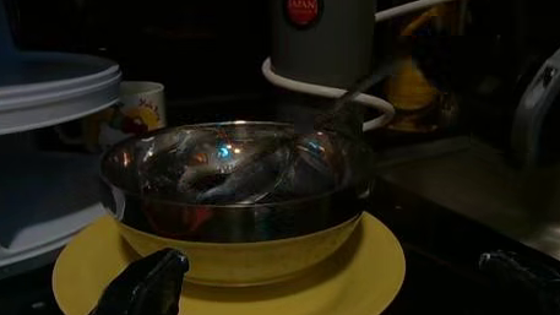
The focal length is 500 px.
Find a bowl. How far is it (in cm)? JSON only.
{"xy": [260, 231], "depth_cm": 25.1}
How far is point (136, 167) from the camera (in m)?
0.316
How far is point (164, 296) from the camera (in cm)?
9.3
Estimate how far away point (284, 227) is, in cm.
25.3
